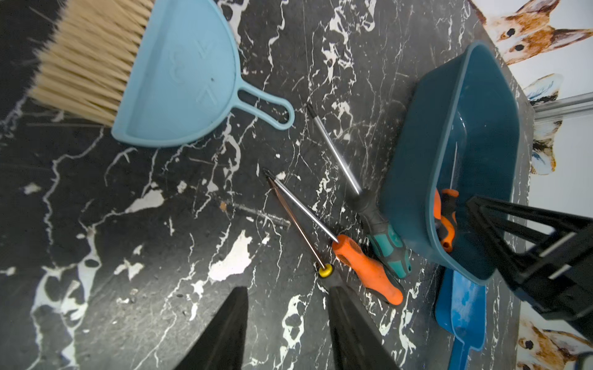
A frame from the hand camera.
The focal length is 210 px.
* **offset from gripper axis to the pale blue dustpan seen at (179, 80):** 8 centimeters to the left / 8 centimeters up
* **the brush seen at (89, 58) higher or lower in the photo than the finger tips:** Higher
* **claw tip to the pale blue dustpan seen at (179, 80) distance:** 15 centimeters
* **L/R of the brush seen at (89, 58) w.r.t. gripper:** Left
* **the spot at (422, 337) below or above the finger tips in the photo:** Below
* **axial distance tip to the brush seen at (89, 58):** 8 centimeters
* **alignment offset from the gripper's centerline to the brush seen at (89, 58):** 12 centimeters to the left / 9 centimeters up
